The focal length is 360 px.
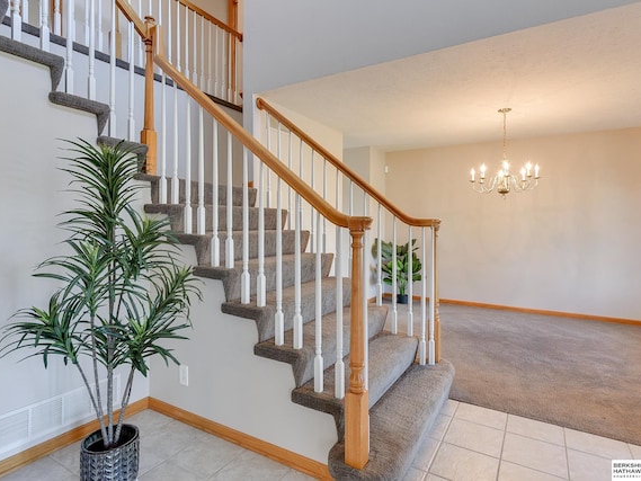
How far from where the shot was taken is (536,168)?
3621mm

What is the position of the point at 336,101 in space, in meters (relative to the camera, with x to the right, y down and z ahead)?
(0.15, -1.30, 3.34)

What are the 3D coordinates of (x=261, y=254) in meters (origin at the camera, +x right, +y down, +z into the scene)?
(-0.31, 0.07, 1.88)

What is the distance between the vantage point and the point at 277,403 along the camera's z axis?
1.85 metres

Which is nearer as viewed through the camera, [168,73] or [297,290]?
[297,290]

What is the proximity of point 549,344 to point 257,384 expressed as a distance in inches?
123

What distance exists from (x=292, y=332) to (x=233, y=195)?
150 cm

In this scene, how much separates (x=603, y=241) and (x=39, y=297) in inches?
220

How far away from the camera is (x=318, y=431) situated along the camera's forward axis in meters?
1.73

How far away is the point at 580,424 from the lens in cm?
212

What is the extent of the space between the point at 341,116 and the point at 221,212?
1.91 meters

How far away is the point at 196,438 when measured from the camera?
2.08 meters

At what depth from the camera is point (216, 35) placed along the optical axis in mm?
4061

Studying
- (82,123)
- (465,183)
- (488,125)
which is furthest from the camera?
(465,183)

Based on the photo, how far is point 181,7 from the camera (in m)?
3.97

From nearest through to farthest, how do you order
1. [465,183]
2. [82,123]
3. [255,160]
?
[82,123], [255,160], [465,183]

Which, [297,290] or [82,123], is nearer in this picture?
[297,290]

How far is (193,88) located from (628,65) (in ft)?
9.90

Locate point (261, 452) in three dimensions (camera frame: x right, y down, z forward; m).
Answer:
(-0.31, 1.13, 1.92)

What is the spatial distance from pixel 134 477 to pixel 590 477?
7.15 ft

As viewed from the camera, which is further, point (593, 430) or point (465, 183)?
point (465, 183)

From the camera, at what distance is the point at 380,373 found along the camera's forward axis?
77.8 inches

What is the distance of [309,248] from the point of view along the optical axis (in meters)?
3.20
